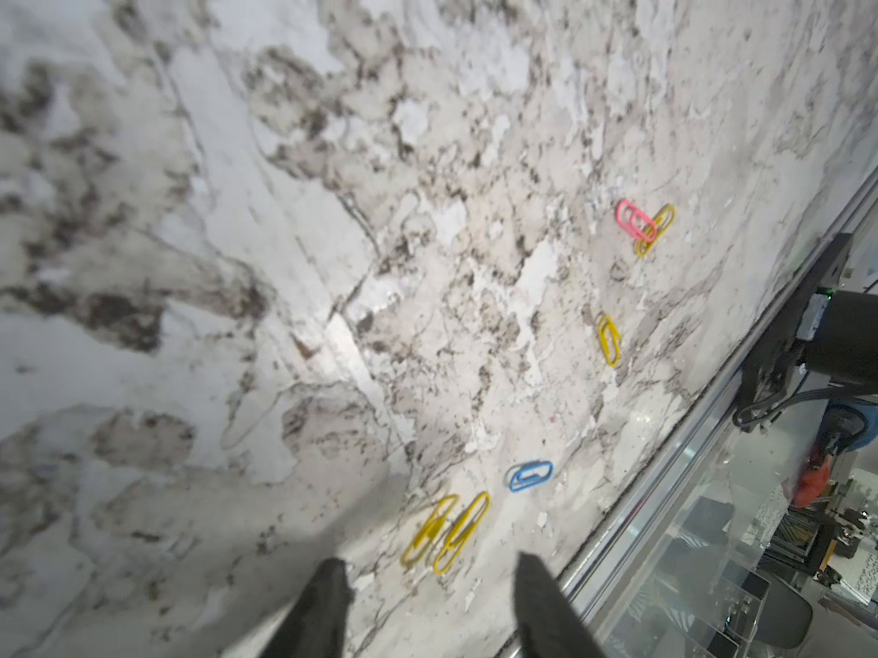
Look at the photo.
Query: If someone wants the gripper to touch the blue paperclip near (530, 475), which way, left or right, should they move it in the camera's view?
Result: right
Query: With x growing to the right, is centre_x minus the pink paperclip near (631, 215)'s x greater than zero?
Result: no
Query: Should a rope on the pink paperclip near (631, 215) be pulled leftwards to centre it in the frame?
Result: yes
